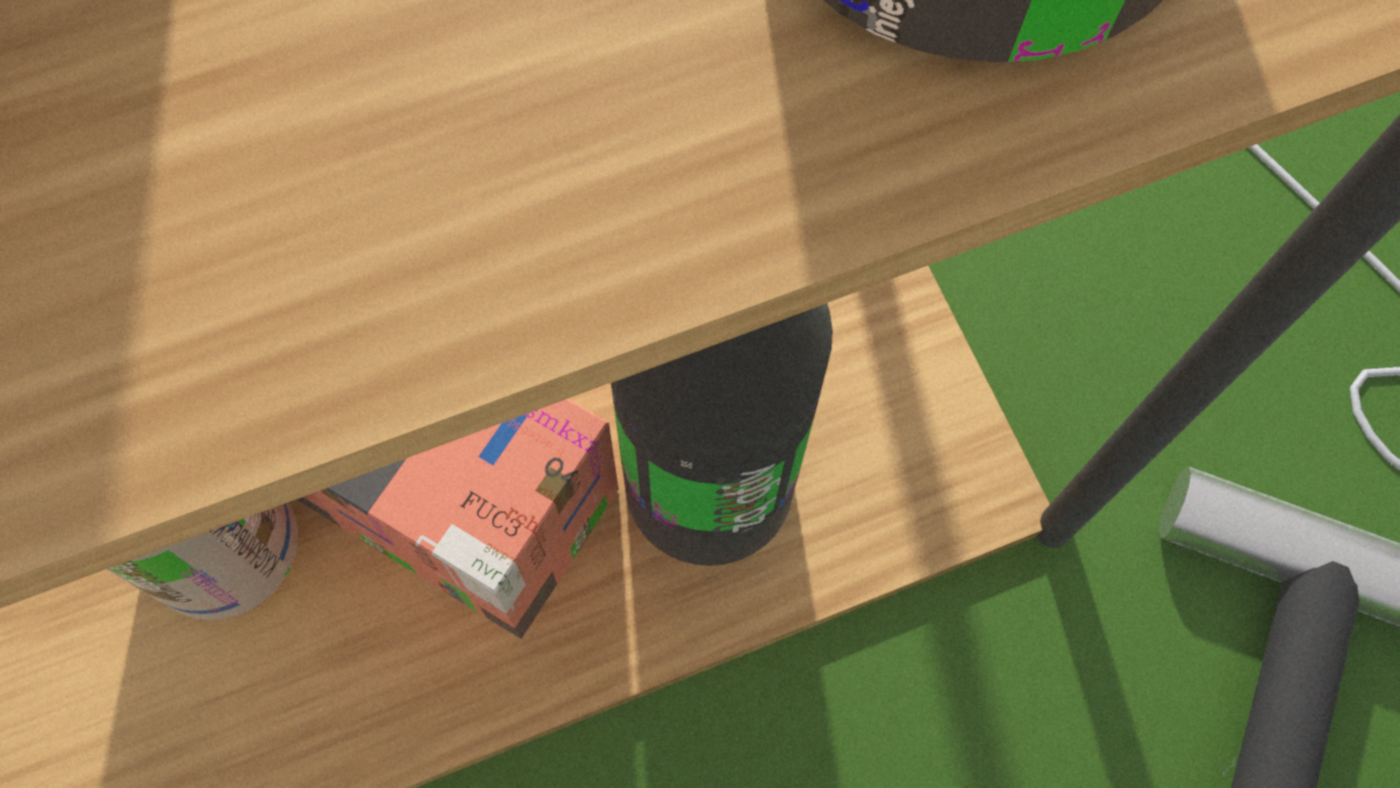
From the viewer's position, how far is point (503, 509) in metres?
0.415

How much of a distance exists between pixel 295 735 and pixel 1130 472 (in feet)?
0.925

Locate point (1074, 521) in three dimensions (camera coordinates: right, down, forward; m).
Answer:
(0.125, 0.043, 0.465)

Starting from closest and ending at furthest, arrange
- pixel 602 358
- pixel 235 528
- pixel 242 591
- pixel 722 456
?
pixel 602 358
pixel 722 456
pixel 235 528
pixel 242 591

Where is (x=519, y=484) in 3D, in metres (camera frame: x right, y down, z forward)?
(-0.054, 0.027, 0.418)

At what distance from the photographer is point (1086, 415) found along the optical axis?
515 millimetres

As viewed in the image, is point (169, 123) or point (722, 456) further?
point (722, 456)

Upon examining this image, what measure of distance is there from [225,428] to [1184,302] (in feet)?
1.402

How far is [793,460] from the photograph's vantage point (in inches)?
16.00

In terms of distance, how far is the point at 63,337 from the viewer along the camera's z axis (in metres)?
0.192

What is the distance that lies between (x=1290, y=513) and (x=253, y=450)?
39.3 centimetres

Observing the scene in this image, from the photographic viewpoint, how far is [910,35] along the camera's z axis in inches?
7.89

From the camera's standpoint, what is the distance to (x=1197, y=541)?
0.481m

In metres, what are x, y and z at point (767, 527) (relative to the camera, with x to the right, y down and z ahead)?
(0.022, 0.044, 0.462)

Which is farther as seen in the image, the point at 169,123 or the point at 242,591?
the point at 242,591

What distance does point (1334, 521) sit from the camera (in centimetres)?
48.1

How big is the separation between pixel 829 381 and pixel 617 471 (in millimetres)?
84

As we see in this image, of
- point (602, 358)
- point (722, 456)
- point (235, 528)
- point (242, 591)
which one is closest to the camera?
point (602, 358)

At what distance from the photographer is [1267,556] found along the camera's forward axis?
47.5 cm

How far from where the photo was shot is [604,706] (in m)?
0.467

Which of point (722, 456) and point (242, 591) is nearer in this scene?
point (722, 456)

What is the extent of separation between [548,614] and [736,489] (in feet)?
0.366

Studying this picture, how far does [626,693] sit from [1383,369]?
30.6 centimetres
